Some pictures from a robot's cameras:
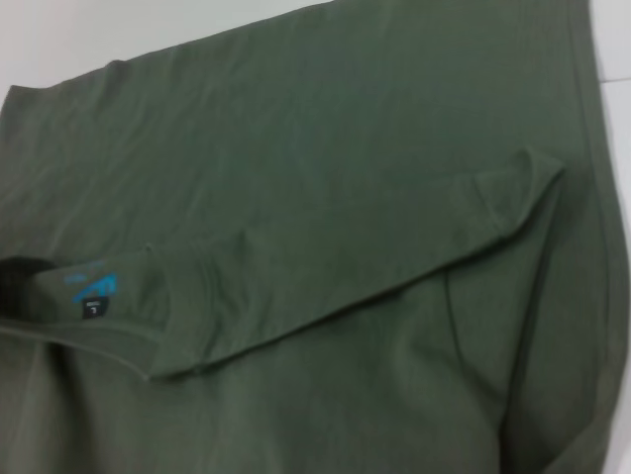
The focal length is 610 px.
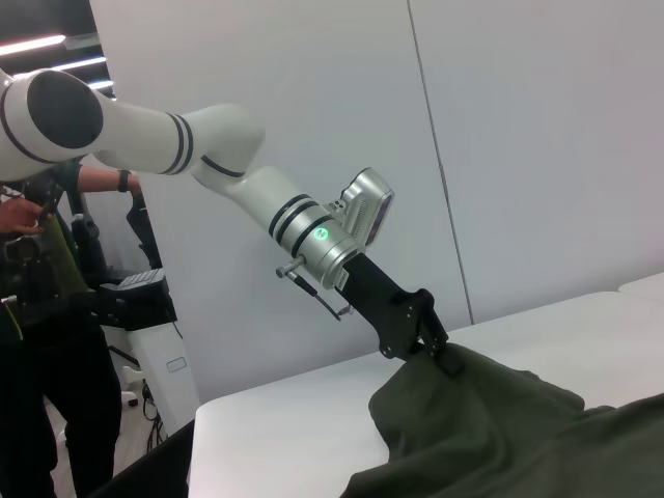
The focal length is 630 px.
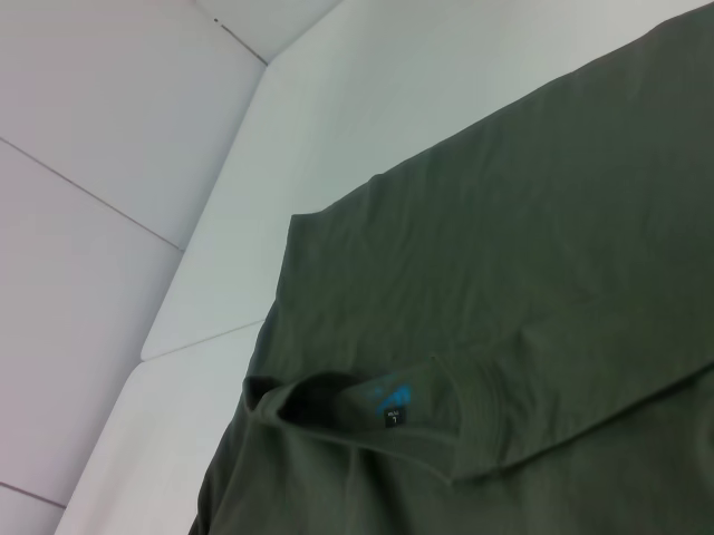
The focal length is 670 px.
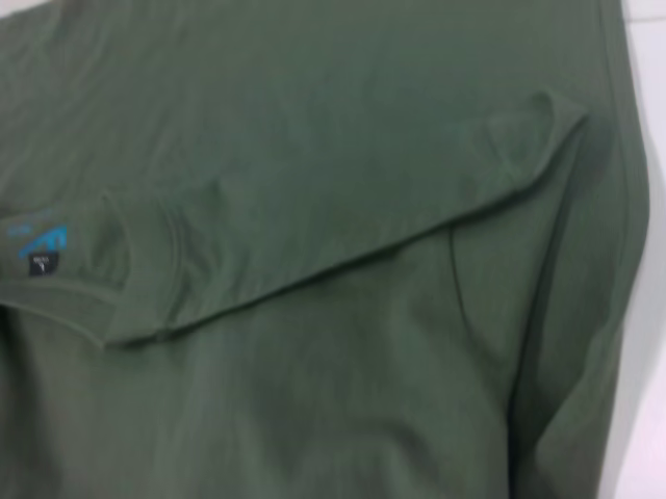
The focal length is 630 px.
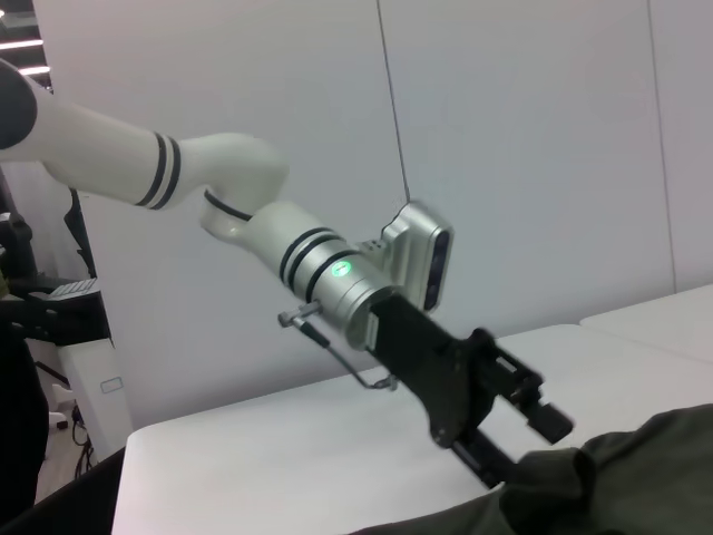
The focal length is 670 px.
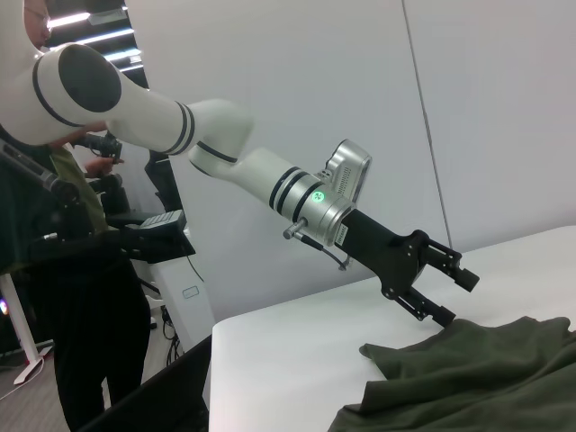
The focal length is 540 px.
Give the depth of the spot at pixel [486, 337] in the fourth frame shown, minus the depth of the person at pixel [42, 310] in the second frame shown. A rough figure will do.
-1311 mm
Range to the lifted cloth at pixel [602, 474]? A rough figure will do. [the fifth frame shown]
approximately 471 mm
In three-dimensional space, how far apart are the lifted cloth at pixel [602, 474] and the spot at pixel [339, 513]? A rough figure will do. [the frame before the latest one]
approximately 199 mm
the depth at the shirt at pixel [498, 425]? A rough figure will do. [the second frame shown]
approximately 531 mm
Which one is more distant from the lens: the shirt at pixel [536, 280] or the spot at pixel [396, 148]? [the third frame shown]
the spot at pixel [396, 148]
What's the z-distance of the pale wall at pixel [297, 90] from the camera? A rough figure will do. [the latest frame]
approximately 822 mm
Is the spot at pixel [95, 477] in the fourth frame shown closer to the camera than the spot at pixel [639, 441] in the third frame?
yes
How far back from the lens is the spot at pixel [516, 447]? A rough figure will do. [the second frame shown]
approximately 502 mm
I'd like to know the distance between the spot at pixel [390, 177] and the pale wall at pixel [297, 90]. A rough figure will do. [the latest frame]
approximately 199 mm
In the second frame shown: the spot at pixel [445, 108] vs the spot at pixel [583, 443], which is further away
the spot at pixel [445, 108]
